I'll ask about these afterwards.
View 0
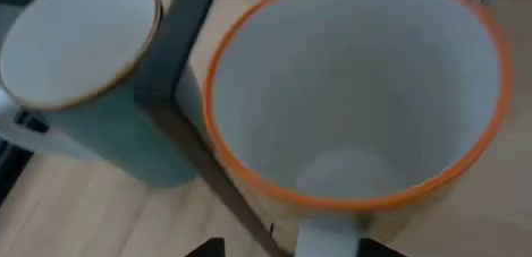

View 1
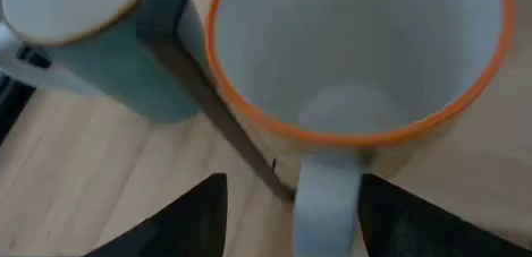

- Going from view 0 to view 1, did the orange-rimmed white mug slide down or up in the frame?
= up
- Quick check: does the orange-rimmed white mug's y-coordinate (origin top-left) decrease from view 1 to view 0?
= no
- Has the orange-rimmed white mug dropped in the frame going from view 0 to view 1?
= no
